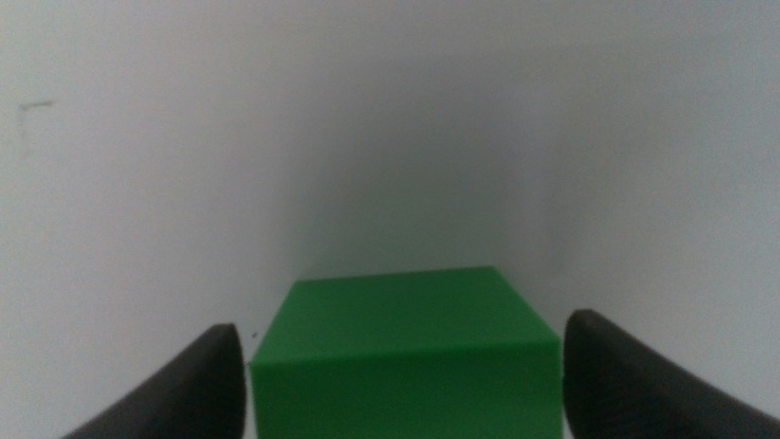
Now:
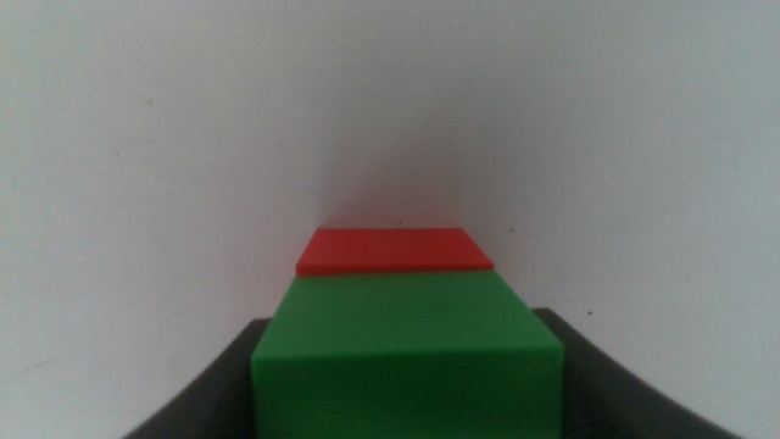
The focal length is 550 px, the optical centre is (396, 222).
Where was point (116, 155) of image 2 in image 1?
out of view
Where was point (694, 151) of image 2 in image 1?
out of view
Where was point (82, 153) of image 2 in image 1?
out of view
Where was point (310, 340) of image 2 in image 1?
on the gripper
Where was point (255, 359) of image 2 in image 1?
on the gripper
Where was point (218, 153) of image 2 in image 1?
out of view
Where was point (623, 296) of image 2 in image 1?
out of view
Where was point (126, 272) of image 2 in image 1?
out of view
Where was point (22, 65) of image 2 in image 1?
out of view
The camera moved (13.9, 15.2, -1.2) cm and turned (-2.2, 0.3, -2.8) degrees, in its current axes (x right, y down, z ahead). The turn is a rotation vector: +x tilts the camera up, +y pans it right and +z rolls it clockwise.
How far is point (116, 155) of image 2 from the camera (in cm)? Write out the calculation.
Match in image 1: out of view, so can't triangulate
Depth by eye ≈ 17.4 cm
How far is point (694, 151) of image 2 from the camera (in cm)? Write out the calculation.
Match in image 1: out of view, so can't triangulate
Depth by eye ≈ 17.9 cm
